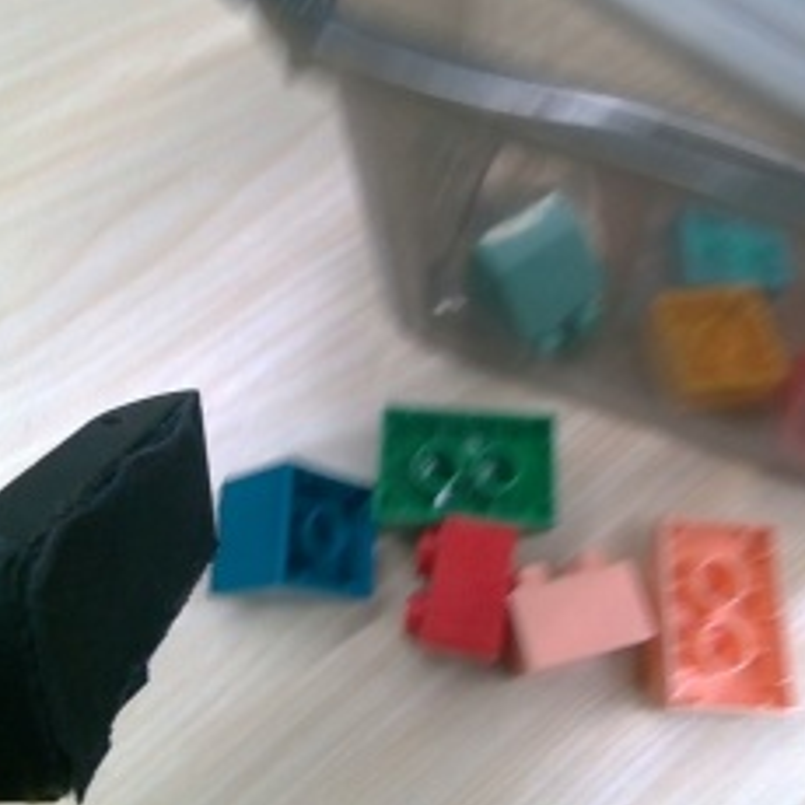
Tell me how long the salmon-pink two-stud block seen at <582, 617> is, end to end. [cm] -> 3.3
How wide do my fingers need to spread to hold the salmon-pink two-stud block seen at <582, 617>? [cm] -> 2.0
